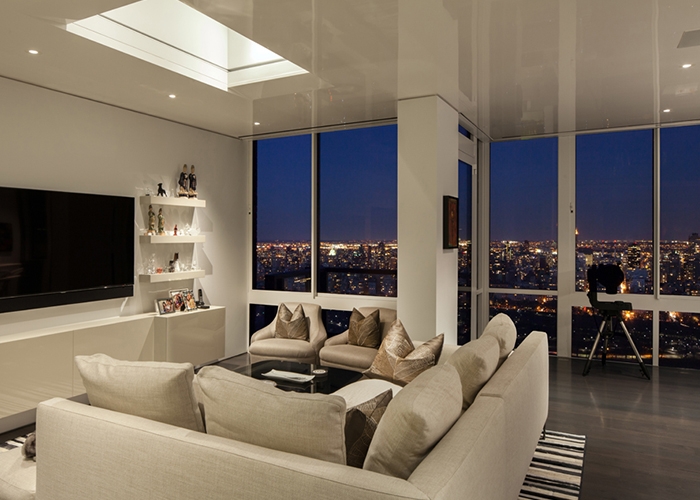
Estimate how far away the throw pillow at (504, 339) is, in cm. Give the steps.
Opposite edges: (502, 313), (498, 366)
Actual size ≈ 33.5 cm
Size in pixels = √((502 − 498)² + (366 − 313)²) = 53 px
Focal length ≈ 500 px
Depth = focal length × actual size ÷ size in pixels = 500 × 33.5 ÷ 53 = 316.0 cm
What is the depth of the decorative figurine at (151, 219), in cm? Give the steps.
Opposite edges: (151, 204), (150, 234)
Actual size ≈ 31.2 cm
Size in pixels = √((151 − 150)² + (234 − 204)²) = 30 px
Depth = focal length × actual size ÷ size in pixels = 500 × 31.2 ÷ 30 = 520.0 cm
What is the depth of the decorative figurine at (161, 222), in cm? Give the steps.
Opposite edges: (160, 207), (161, 235)
Actual size ≈ 28.9 cm
Size in pixels = √((161 − 160)² + (235 − 207)²) = 28 px
Depth = focal length × actual size ÷ size in pixels = 500 × 28.9 ÷ 28 = 516.1 cm
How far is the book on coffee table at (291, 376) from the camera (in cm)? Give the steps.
Opposite edges: (261, 374), (312, 380)
Actual size ≈ 38.7 cm
Size in pixels = √((312 − 261)² + (380 − 374)²) = 51 px
Depth = focal length × actual size ÷ size in pixels = 500 × 38.7 ÷ 51 = 379.4 cm
